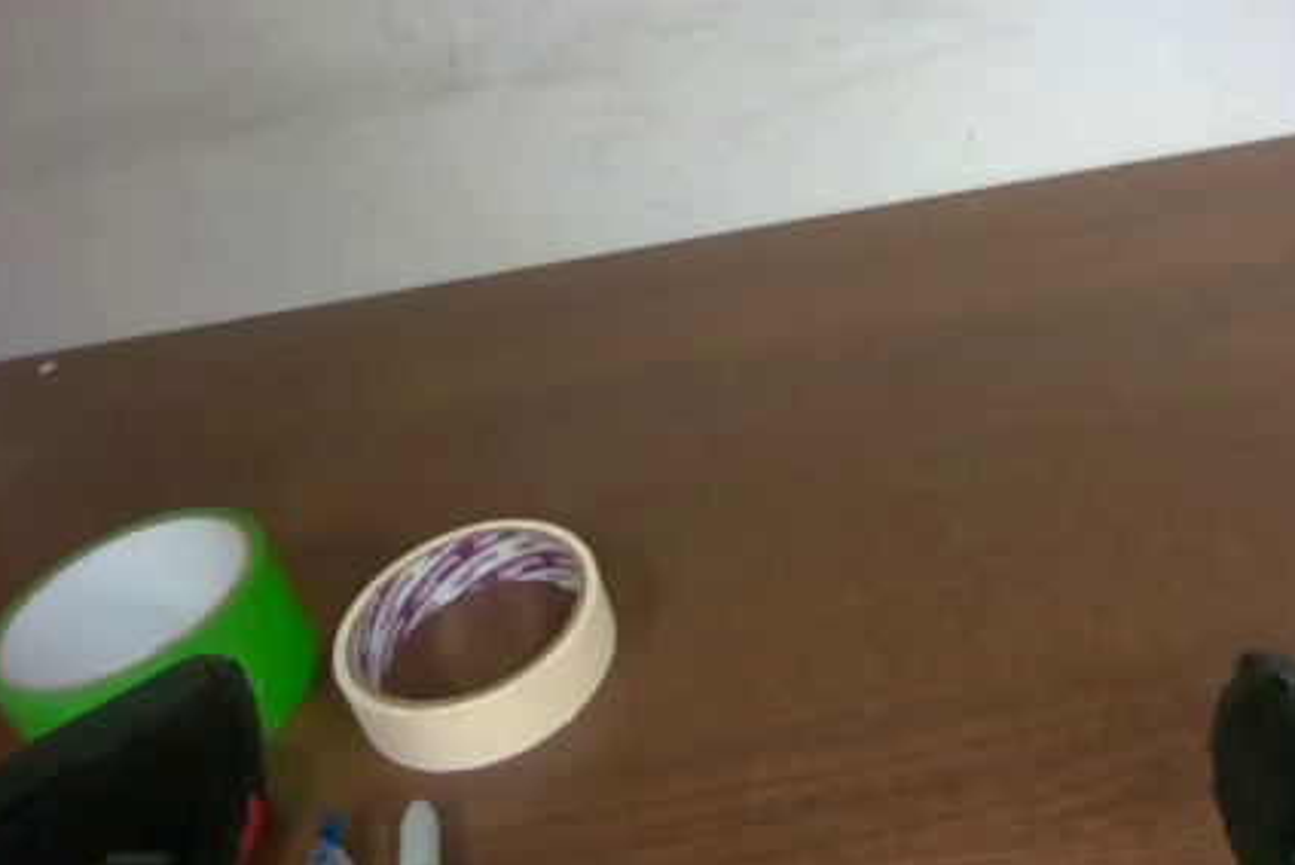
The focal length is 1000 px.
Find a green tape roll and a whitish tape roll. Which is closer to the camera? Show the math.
Green tape roll: at (169, 594), depth ≈ 36.0 cm
Whitish tape roll: at (459, 732), depth ≈ 29.8 cm
Depths: 29.8 < 36.0
Closer to the camera: whitish tape roll
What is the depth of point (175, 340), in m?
0.64
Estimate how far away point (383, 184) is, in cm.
60.3
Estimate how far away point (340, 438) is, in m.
0.49
